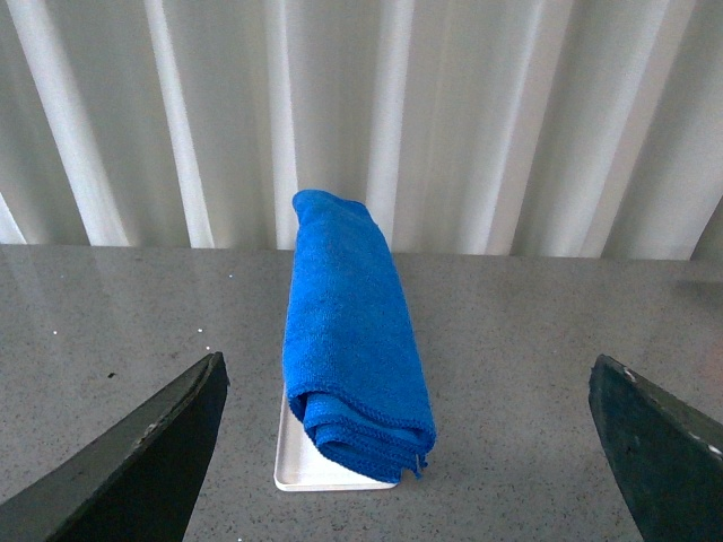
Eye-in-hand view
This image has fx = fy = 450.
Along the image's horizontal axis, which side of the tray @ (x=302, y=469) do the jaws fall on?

right

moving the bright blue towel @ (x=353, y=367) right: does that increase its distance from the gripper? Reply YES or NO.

NO

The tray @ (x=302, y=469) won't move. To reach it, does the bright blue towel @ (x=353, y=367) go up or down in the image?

down

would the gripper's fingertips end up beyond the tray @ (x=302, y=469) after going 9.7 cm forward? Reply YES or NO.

NO

